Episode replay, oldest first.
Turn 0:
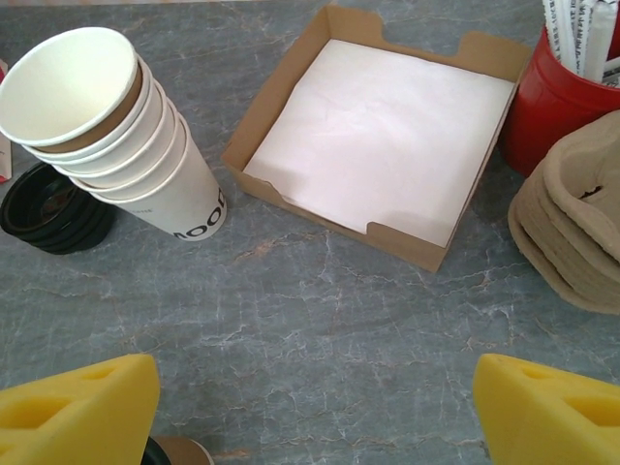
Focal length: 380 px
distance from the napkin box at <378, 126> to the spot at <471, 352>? 21.5 cm
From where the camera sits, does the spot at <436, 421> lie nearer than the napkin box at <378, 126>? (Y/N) Y
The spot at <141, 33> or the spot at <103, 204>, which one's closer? the spot at <103, 204>
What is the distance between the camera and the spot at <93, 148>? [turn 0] 21.3 cm
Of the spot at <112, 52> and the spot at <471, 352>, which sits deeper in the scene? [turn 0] the spot at <471, 352>
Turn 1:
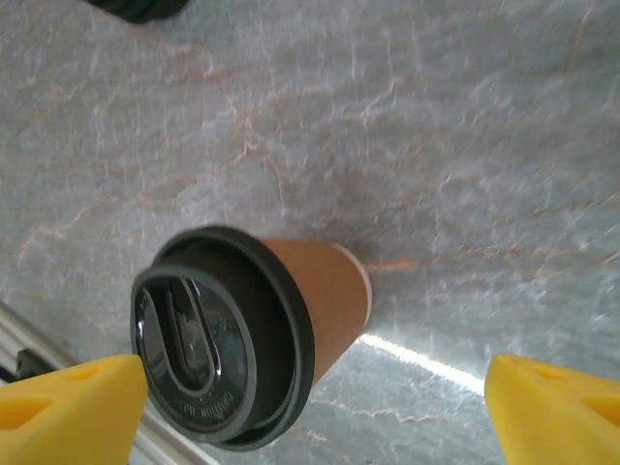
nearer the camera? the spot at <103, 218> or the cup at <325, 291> the cup at <325, 291>
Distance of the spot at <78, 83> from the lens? 36.4 cm
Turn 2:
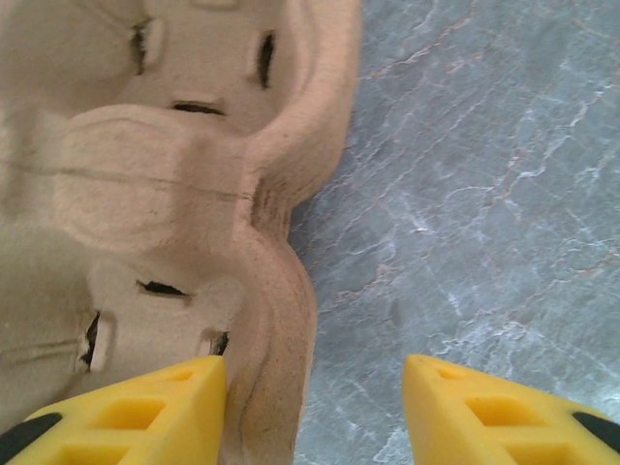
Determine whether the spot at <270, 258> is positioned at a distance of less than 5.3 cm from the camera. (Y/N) N
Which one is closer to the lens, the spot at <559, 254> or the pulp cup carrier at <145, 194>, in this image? the pulp cup carrier at <145, 194>
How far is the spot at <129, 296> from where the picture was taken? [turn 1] 33.9 cm
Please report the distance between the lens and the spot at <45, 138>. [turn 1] 40.8 cm
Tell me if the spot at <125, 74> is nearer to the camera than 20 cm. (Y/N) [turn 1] N
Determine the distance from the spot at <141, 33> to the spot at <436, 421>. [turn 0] 57.1 cm
